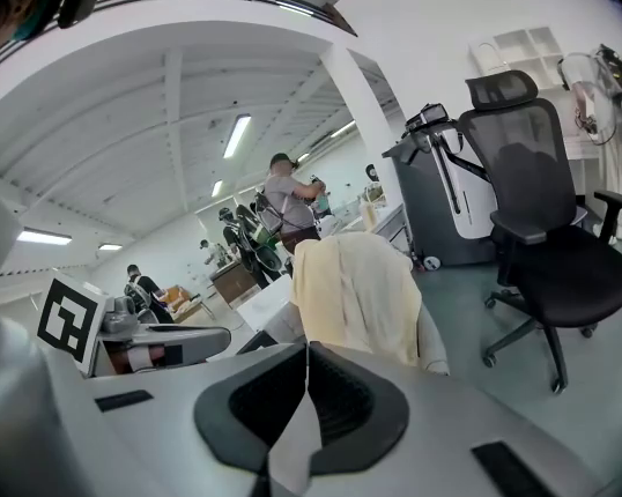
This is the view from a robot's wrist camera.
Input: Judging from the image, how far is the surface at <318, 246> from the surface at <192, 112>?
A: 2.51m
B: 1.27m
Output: A
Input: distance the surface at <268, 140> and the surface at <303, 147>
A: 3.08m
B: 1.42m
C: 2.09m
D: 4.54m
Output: C
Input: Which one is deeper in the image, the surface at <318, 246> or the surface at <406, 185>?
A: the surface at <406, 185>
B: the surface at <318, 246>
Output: A
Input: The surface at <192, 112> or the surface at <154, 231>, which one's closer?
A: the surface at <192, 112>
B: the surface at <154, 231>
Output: A
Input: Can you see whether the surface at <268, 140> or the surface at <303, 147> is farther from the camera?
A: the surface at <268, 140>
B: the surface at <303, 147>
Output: B
